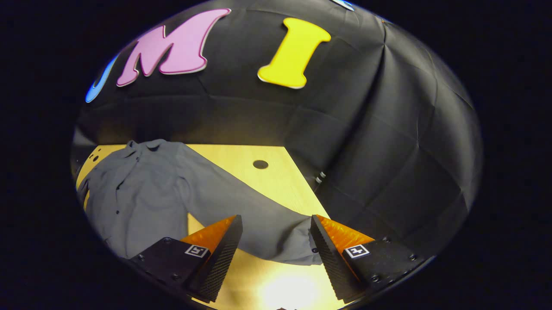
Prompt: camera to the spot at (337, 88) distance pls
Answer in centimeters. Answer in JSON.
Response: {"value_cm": 43.8}

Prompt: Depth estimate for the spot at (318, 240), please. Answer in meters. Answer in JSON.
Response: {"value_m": 0.098}

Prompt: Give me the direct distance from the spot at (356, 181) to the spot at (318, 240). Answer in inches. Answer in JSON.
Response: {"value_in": 21.0}

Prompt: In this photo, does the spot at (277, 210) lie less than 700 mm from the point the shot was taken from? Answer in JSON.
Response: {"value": true}

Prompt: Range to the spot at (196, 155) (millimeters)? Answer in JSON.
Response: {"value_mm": 419}

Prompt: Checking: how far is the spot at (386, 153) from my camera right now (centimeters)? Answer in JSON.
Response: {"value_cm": 42.7}

